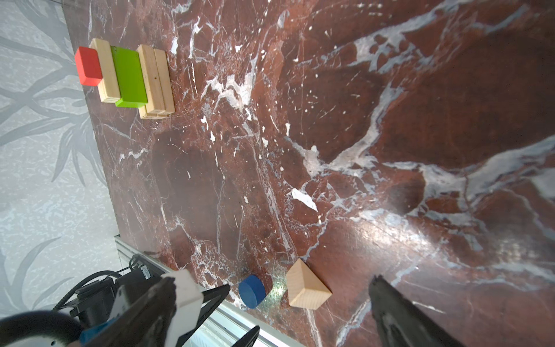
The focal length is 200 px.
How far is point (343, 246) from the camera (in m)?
0.157
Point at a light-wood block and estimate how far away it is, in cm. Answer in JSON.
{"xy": [309, 293], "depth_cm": 16.7}
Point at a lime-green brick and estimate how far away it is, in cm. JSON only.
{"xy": [126, 57], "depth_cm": 24.2}
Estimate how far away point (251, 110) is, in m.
0.191
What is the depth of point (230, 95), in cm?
20.4
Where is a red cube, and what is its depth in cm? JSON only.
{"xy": [87, 62], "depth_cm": 21.4}
